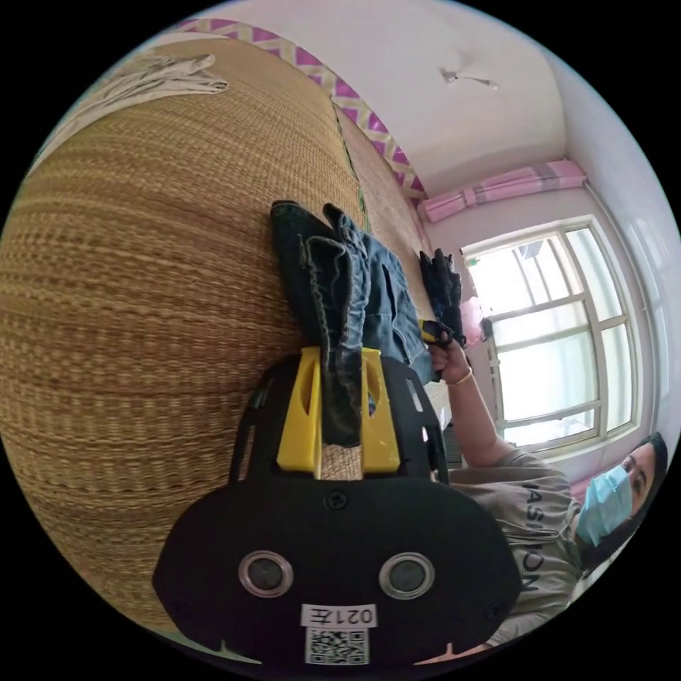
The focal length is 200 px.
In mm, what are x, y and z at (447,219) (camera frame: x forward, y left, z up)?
(2253, -1455, 1793)

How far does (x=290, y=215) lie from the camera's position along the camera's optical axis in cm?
22.3

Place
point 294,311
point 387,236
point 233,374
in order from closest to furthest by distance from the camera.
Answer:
1. point 233,374
2. point 294,311
3. point 387,236

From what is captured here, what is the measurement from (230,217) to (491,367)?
2.715 m

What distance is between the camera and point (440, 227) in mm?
2322

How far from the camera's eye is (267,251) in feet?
0.750

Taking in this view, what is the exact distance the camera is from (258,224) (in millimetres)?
221

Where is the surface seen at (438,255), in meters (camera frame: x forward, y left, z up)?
(1.103, -0.599, 0.582)

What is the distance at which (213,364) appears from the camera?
160mm

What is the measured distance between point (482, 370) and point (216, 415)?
2660 mm

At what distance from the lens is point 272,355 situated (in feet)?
0.703

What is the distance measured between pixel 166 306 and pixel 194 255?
0.061 m

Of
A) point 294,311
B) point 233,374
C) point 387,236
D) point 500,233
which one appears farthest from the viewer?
point 500,233

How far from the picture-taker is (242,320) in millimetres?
191

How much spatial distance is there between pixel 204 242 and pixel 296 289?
11.7cm

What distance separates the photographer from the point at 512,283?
6.460 ft

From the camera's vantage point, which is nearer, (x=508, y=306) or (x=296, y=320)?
(x=296, y=320)

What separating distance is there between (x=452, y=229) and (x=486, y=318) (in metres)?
1.289

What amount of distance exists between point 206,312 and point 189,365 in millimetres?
52

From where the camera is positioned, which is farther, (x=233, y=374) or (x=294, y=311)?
(x=294, y=311)

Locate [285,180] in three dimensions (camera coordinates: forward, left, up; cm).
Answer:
(27.3, 10.3, 29.6)

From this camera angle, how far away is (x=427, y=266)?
112.3cm

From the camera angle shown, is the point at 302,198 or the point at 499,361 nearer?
the point at 302,198
